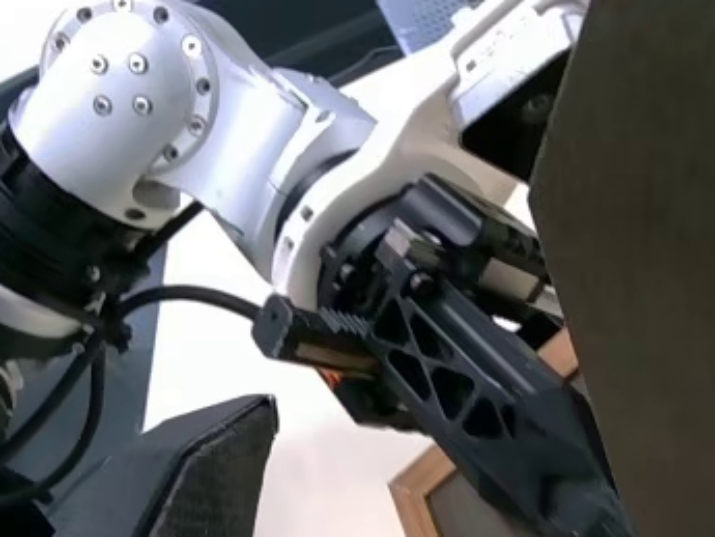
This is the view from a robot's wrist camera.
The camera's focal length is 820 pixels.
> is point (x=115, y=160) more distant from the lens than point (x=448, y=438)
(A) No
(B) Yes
(B)
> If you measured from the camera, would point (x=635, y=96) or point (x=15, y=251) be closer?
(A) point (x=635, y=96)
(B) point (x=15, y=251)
(A)
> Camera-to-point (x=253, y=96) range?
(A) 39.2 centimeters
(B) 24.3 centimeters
(B)
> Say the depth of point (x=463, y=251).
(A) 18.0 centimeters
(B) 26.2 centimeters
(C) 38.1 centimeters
(A)
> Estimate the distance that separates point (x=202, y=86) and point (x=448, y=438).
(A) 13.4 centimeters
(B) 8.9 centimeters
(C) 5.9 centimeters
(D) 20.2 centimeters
(A)
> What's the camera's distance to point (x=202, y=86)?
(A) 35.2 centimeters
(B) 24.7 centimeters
(B)
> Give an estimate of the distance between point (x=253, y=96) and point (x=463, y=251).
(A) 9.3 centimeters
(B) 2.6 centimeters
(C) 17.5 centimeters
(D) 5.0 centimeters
(A)
